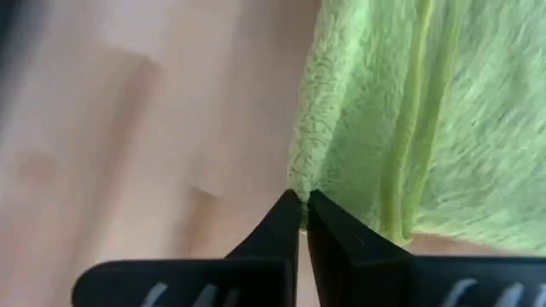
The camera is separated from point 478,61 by 112 millimeters.
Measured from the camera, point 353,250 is 61 millimeters away.
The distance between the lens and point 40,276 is 140 millimeters.
